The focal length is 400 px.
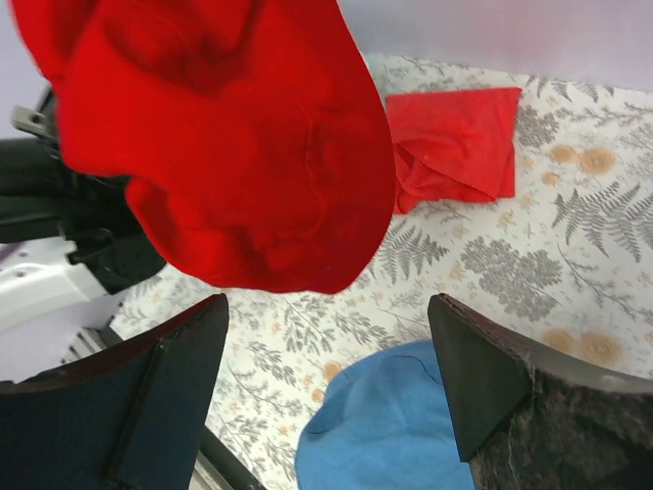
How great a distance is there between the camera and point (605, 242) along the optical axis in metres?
0.47

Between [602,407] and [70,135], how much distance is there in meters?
0.15

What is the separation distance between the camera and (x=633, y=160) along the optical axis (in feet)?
1.60

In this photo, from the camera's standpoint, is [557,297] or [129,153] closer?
[129,153]

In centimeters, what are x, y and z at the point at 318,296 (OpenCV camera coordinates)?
(-1.7, 7.1, 60.8)

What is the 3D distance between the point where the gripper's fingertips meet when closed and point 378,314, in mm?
421

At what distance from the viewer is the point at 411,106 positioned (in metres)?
0.60

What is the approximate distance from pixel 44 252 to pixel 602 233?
0.58 metres

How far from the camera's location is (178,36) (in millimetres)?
129

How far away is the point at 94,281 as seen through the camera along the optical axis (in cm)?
32.9

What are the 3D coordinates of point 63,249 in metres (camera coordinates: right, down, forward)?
(-0.211, 0.000, 0.313)

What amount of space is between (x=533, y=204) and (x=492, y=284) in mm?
120

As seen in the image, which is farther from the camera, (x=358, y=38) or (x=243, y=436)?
(x=358, y=38)

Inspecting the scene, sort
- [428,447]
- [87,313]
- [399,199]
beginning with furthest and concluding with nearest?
[87,313], [399,199], [428,447]

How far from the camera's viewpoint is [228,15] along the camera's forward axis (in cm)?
13.4

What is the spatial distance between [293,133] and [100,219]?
0.23 meters

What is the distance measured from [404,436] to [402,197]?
1.254 ft

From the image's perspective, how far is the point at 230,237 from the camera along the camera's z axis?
0.15m

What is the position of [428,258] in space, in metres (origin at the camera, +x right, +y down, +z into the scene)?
(0.136, 0.013, 0.557)

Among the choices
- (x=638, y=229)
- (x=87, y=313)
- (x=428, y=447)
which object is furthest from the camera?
(x=87, y=313)

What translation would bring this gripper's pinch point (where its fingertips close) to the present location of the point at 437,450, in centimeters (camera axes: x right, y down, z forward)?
(6.7, 10.6, 9.6)

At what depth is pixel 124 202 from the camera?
0.31m

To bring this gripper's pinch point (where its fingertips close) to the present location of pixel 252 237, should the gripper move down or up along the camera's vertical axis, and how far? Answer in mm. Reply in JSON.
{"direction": "up", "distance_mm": 23}

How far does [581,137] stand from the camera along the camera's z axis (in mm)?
527

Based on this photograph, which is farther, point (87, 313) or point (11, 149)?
point (87, 313)

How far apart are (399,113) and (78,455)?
59.9 cm

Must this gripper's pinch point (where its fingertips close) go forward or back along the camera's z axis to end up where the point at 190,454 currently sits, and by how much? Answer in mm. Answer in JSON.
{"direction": "back", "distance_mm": 39}
